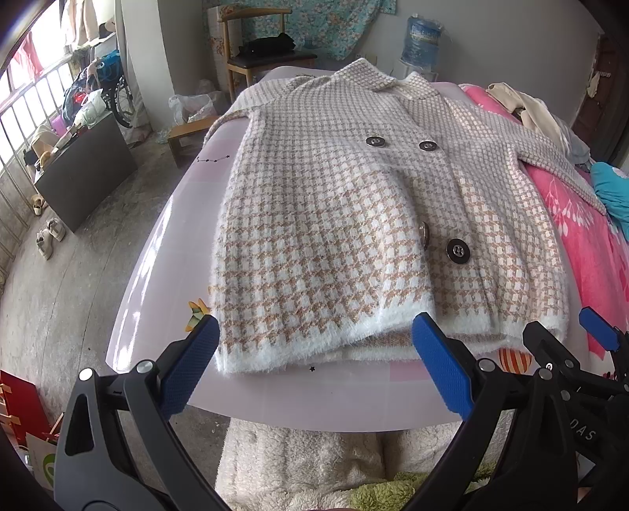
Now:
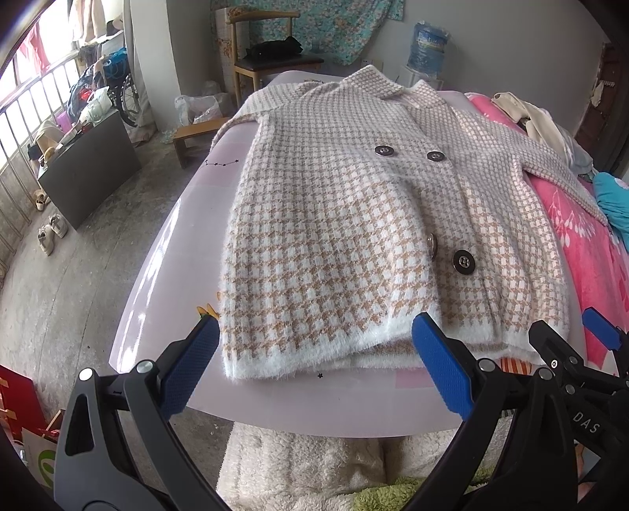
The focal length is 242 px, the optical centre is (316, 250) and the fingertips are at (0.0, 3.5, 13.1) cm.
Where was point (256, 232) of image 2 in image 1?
[246, 225]
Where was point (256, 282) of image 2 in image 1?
[245, 275]
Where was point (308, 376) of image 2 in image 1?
[299, 369]
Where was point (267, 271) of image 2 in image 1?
[256, 264]
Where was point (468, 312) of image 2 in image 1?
[463, 302]
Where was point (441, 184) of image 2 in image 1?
[434, 174]
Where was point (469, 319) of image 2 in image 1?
[465, 309]
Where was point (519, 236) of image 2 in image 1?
[515, 225]
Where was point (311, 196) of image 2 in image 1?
[301, 188]
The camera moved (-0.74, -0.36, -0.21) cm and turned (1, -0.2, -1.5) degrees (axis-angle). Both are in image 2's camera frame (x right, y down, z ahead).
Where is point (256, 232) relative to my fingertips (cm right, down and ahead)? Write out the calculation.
Match in image 1: (246, 225)
Lens distortion: small
Without the rotation = (246, 225) rotated by (-1, 0.2, 1.5) degrees = (248, 227)
Parallax in x = 248 - 256 = -8 px, too small to triangulate
Estimated depth: about 19.9 cm
Right of the camera = (x - centre x) * depth / focal length = (256 - 316) * 19.9 / 242 = -4.9 cm
Down from the camera = (y - centre y) * depth / focal length = (232 - 250) * 19.9 / 242 = -1.5 cm
From the fingertips = (right, down, depth) - fingertips = (-4.9, -1.5, 19.9) - (0.0, 3.5, 13.1) = (-4.9, -5.0, 6.8) cm
Is that point where the fingertips would close? no
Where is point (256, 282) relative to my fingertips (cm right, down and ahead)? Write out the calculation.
Match in image 1: (245, 275)
Lens distortion: small
Without the rotation = (245, 275) rotated by (-1, 0.2, 1.5) degrees = (245, 277)
Parallax in x = 245 - 256 = -11 px
Pixels from centre = 245 - 316 = -71 px
Depth = (focal length * move right - pixels from centre * move ahead) / parallax = (242 * (-0.74) - (-71) * (-0.21)) / (-11) = (-179.08 - 14.91) / (-11) = -193.99 / (-11) = 17.6 cm
Right of the camera: about -4.5 cm
Down from the camera: about 2.4 cm
From the fingertips = (right, down, depth) - fingertips = (-4.5, 2.4, 17.6) - (0.0, 3.5, 13.1) = (-4.5, -1.1, 4.5) cm
Is that point where the fingertips would close? no
